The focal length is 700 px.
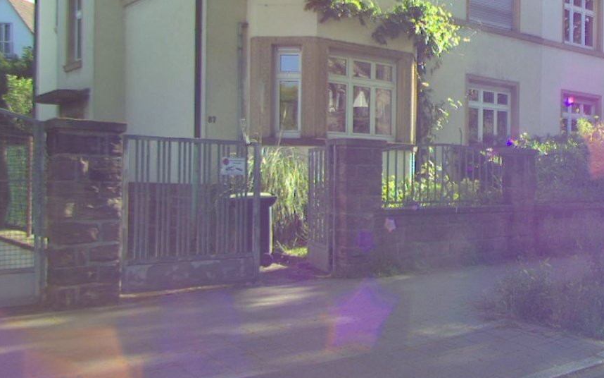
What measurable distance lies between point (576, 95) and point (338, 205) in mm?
13445

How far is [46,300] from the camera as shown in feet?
25.0

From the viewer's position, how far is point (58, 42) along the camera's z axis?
63.5ft

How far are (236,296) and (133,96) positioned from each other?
9.96 m

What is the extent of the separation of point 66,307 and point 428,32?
9553 mm

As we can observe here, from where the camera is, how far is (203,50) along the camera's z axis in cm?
1372

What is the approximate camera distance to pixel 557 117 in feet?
63.3

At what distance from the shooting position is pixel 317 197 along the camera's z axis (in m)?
10.1

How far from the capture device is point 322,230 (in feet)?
32.4

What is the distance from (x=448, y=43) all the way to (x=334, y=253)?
9.17 metres

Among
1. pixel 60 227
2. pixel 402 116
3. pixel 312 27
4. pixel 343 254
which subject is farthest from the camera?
pixel 402 116

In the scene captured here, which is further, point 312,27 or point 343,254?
point 312,27

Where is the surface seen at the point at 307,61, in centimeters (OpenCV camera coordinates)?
(15, -234, 1352)

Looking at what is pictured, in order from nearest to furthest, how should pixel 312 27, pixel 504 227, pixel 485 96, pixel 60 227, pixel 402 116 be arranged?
pixel 60 227
pixel 504 227
pixel 312 27
pixel 402 116
pixel 485 96

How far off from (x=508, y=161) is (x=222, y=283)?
5.10 metres

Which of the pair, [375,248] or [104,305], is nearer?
[104,305]

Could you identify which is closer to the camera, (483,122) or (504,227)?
(504,227)

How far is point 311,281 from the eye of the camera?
8895mm

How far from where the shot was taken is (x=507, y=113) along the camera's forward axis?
1873cm

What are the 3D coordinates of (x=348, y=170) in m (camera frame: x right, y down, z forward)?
(0.63, -0.24, 9.30)

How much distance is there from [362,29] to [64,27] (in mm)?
8523

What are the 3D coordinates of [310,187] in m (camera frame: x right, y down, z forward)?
(0.16, -0.02, 10.48)

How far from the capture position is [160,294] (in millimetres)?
8086
